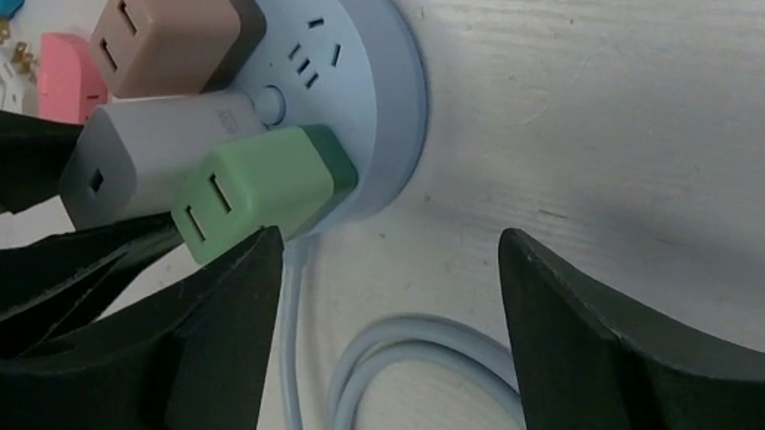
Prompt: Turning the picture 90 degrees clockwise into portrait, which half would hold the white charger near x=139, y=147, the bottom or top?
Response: top

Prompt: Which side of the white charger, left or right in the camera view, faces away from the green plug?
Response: left

